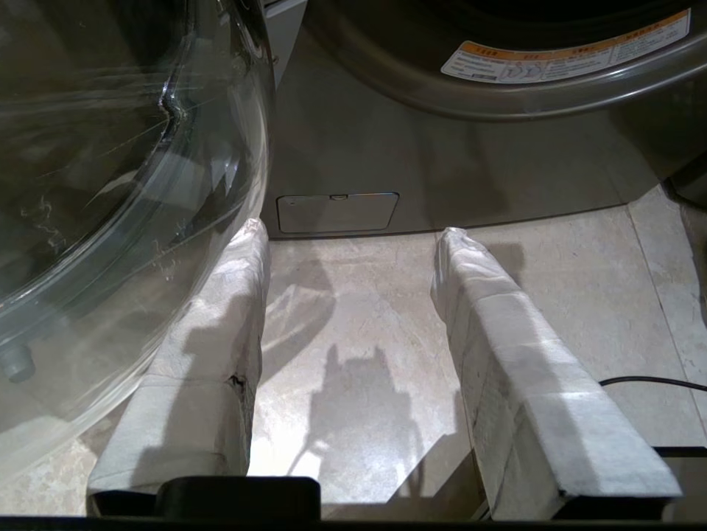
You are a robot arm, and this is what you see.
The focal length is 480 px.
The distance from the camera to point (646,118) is 22 inches.
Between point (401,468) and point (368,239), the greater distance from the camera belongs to point (368,239).
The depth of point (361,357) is 27 inches.
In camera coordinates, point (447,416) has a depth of 27 inches.
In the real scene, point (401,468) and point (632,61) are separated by 21 inches, point to point.
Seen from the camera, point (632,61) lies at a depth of 20 inches.
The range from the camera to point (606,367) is 28 inches.
